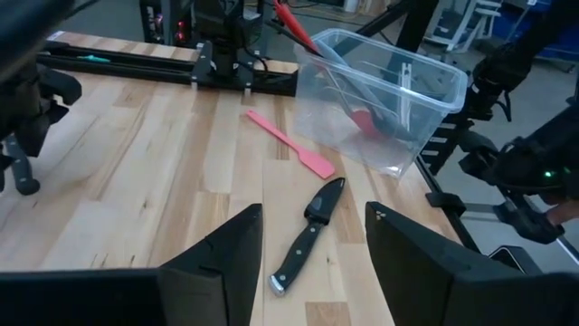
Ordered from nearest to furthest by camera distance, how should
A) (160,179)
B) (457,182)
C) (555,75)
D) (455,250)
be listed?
(455,250) < (160,179) < (457,182) < (555,75)

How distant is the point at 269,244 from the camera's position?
0.349 m

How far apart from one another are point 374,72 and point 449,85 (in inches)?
5.35

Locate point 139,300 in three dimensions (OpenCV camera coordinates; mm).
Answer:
(-18, 16, 35)

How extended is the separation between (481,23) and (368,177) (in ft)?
9.806

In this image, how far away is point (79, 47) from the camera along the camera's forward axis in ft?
2.006

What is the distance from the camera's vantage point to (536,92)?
11.318 ft

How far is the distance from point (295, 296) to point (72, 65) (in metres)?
0.600

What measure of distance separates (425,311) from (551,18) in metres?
0.726

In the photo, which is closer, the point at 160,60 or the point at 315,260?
the point at 315,260

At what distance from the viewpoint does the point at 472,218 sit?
1.695 meters

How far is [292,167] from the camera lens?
1.517 feet

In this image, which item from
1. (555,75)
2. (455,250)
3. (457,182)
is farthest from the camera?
(555,75)

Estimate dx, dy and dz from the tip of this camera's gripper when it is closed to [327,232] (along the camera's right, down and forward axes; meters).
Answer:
(0.036, 0.066, 0.269)

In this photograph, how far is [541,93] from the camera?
3.447m

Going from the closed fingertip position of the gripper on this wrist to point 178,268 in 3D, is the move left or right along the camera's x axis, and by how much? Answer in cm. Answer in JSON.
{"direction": "left", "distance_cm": 3.3}

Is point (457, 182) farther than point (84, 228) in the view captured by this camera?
Yes

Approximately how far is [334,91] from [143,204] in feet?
1.011

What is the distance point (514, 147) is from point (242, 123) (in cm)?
41.2

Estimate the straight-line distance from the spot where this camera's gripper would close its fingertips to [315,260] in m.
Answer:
0.253

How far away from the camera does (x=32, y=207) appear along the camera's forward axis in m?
0.332

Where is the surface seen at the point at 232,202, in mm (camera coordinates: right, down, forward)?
(-78, 48, 389)

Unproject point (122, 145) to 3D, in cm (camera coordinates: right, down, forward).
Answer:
(-25.2, -3.1, 43.4)

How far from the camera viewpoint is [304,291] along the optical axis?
0.313m

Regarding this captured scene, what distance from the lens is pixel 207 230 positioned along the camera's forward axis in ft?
1.148

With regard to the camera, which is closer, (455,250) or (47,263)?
(455,250)

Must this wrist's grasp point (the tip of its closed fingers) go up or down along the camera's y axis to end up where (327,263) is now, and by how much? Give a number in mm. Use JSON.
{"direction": "down", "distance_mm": 96}
